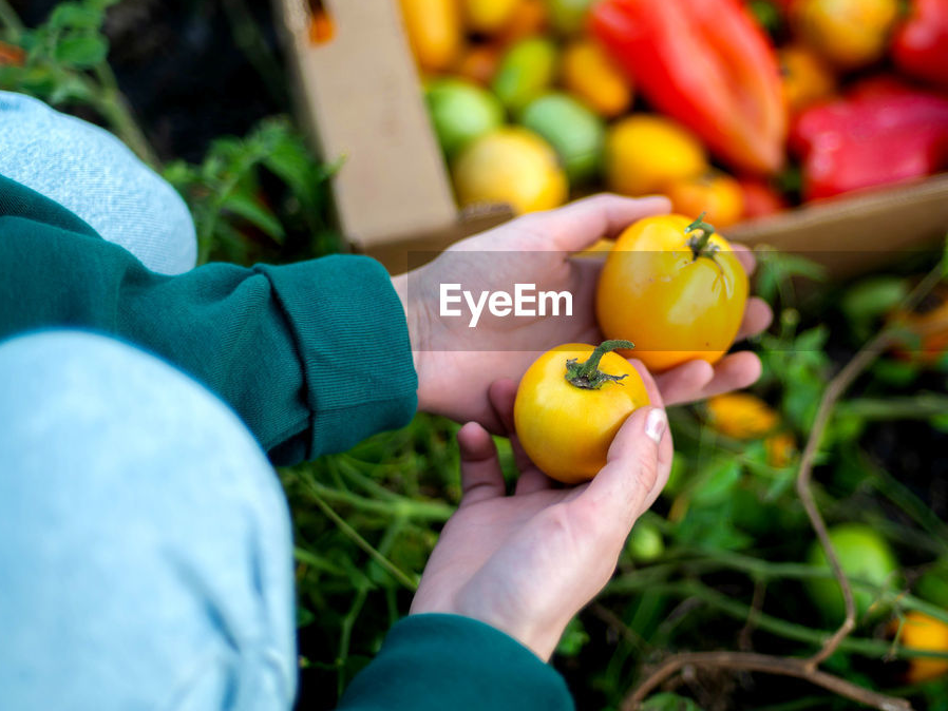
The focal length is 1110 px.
the green tomato at pixel column 855, row 567 est. width: 48 millimetres
breadth of the yellow tomato at pixel column 672, row 292: 66 millimetres
